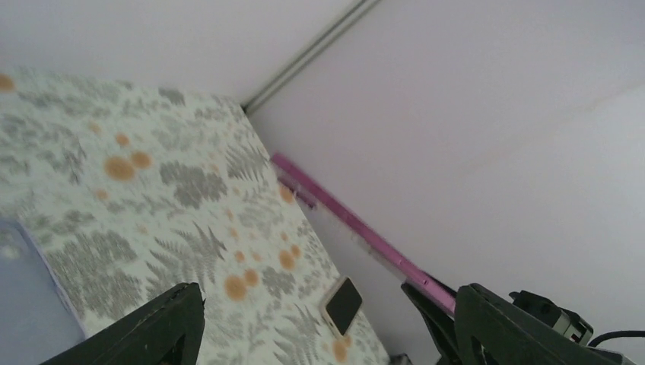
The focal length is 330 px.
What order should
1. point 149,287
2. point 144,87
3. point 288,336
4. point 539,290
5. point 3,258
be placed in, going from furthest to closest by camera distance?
point 539,290
point 144,87
point 288,336
point 149,287
point 3,258

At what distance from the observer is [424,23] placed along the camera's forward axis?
672 millimetres

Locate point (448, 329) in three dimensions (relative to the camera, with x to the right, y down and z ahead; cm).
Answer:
(8.2, 9.7, 21.5)

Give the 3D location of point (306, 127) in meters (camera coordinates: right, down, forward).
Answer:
(-0.043, -0.132, 0.806)

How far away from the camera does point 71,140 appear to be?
42.1 cm

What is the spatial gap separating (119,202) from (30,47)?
0.22 m

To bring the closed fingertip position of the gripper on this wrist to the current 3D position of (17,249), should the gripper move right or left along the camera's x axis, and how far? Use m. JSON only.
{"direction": "left", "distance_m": 0.302}

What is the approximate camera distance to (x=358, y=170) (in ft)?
2.52

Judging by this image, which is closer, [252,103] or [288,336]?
[288,336]

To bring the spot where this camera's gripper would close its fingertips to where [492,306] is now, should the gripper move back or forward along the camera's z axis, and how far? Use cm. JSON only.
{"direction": "back", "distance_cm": 2.1}

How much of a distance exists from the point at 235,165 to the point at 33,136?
326 mm

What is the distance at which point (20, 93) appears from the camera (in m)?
0.40

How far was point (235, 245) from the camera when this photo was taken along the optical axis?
55.2cm

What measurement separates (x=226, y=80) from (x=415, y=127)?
1.383 ft

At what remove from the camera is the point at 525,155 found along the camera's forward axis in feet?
2.08

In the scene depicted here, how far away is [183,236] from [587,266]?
0.72 meters

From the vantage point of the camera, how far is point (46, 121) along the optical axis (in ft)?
1.34

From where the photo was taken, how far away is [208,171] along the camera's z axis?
0.59m

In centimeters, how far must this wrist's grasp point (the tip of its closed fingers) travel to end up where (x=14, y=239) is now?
38.2

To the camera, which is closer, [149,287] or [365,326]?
[149,287]

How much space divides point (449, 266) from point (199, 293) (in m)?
0.71

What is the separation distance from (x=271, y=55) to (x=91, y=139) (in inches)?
16.13

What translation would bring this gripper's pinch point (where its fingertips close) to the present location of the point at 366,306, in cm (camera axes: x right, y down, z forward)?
(10.1, 26.8, 70.4)

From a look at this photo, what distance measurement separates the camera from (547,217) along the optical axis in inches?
24.97

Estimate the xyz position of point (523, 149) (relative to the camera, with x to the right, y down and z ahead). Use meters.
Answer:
(0.388, -0.062, 0.635)

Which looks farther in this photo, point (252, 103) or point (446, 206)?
point (252, 103)

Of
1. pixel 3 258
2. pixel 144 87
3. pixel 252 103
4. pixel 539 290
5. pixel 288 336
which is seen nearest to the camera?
pixel 3 258
